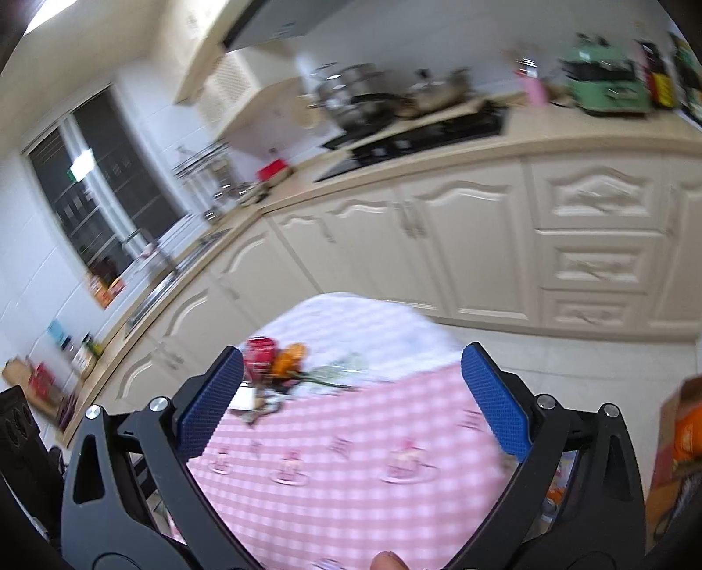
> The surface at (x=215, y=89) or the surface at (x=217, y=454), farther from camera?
the surface at (x=215, y=89)
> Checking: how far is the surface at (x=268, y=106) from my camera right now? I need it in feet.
5.0 feet
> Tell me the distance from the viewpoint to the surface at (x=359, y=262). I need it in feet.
4.0 feet
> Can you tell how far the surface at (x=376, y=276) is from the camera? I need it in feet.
4.0 feet
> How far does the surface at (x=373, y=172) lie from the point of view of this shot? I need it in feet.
2.6 feet
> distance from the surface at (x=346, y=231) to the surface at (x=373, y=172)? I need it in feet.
1.1 feet
